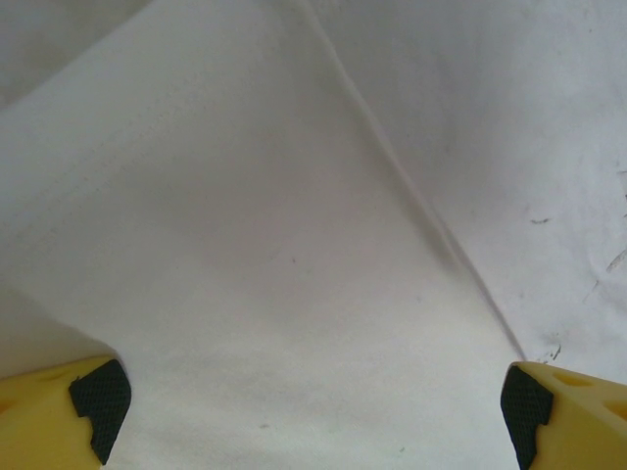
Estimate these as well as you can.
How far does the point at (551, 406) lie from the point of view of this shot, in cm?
7.7 centimetres

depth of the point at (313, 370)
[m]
0.118 metres

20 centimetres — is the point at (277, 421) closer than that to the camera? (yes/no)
yes

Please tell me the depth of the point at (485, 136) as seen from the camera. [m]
0.128 metres

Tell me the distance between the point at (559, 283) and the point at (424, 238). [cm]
8.1 centimetres

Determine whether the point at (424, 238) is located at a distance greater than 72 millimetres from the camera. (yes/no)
yes

